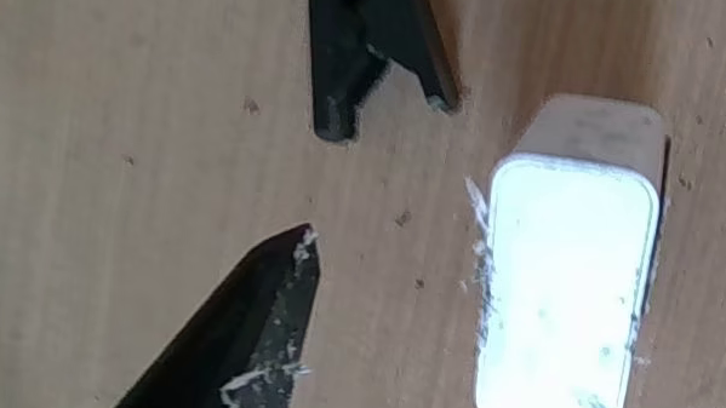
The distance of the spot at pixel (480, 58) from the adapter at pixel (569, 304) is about 8 centimeters.
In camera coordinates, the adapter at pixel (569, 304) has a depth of 13 centimeters.
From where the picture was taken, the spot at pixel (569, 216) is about 12 centimeters away.
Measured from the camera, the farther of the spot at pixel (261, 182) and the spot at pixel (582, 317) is the spot at pixel (261, 182).
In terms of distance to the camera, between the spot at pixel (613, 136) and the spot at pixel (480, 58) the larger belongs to the spot at pixel (480, 58).
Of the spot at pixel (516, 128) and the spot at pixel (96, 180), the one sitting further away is the spot at pixel (96, 180).
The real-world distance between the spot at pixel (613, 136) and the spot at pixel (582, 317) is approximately 3 centimeters.
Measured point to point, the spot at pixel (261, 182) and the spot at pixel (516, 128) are 7 centimeters apart.
